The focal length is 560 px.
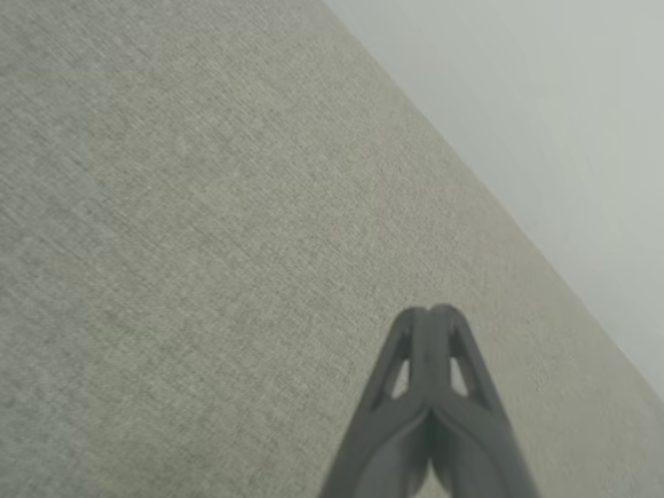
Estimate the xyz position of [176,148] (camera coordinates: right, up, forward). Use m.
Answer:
(-0.057, 0.038, 0.229)

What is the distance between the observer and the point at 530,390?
11.89 inches

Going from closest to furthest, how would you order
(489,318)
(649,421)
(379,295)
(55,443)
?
1. (55,443)
2. (379,295)
3. (489,318)
4. (649,421)

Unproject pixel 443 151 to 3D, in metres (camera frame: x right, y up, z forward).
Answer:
(0.079, 0.070, 0.393)

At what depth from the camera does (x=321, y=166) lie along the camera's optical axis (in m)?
0.283

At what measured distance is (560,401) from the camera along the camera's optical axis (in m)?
0.319

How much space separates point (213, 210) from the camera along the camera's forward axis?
0.735ft

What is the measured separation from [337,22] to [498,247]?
186mm

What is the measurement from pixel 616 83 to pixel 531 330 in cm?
35.5

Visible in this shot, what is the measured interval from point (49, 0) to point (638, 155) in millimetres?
568

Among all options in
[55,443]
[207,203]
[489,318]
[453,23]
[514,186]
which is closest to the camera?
[55,443]

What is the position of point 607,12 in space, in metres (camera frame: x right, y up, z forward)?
(0.269, 0.237, 0.519)

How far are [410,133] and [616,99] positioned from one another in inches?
12.80

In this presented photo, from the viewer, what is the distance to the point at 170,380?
0.181m

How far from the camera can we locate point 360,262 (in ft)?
0.864

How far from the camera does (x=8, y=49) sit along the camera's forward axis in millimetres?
205

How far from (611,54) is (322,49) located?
13.94 inches

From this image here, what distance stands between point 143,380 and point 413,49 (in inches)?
20.48

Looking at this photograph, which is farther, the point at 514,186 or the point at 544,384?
the point at 514,186

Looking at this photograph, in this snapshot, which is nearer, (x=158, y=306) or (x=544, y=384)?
(x=158, y=306)

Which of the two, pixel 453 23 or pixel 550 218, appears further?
pixel 550 218

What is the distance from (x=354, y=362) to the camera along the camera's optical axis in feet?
0.758

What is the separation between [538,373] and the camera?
12.50 inches
